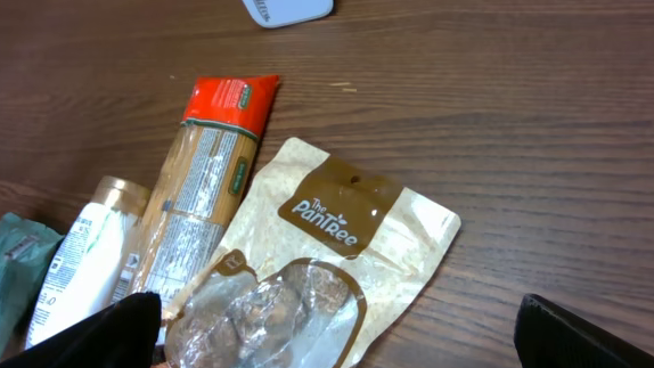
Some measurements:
The spot at x=156, y=34 nearer to the lens than the spot at x=529, y=60? Write 1 for yes and 0 for no.
0

The spot at x=266, y=144 vs the spot at x=210, y=340: is the first one farther from the camera? Write 1 for yes and 0 for no.
1

From where this photo was taken, how far away is the spot at x=581, y=83?
262 mm

How far away does the spot at x=488, y=55 sit from the point where this was shot?
296 mm

Guess how far the spot at x=548, y=49 is from the lens.
281 mm

What is the Euclidean distance between the spot at x=548, y=49 and the spot at x=266, y=144?
246 mm

